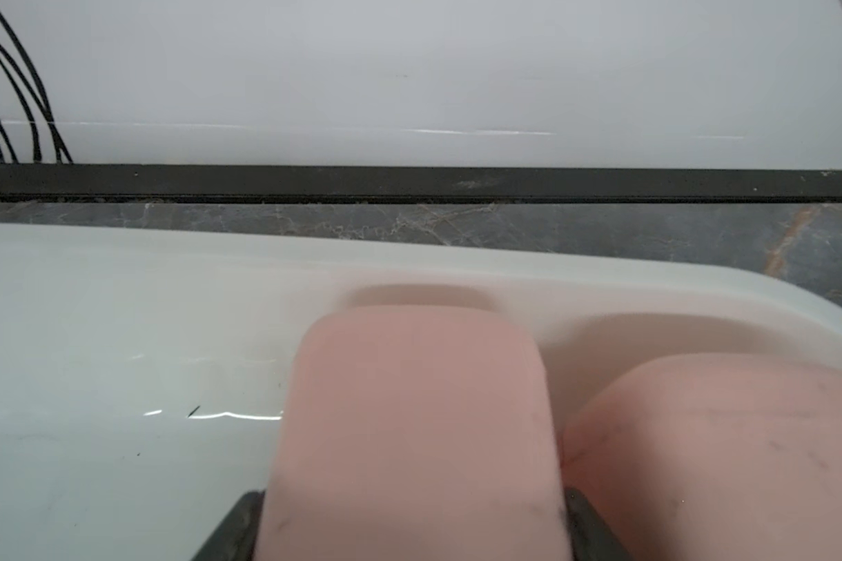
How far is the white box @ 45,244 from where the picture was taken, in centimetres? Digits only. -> 11.4
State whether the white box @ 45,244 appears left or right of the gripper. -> left
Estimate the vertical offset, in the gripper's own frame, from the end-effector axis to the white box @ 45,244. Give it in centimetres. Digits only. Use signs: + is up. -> 3.8
